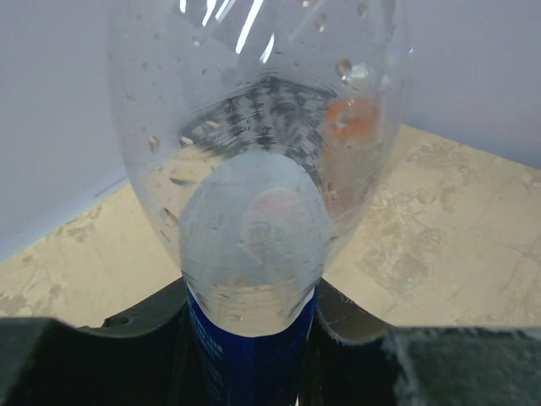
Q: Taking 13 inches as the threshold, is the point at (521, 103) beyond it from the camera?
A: Yes
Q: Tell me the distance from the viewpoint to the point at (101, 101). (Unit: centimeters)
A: 52.2 centimeters
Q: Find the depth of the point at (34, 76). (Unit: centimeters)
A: 43.8 centimeters
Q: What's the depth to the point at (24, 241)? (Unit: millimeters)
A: 490 millimeters
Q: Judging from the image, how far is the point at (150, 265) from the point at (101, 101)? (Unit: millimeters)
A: 279 millimeters
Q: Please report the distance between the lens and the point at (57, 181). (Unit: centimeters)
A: 51.6 centimeters
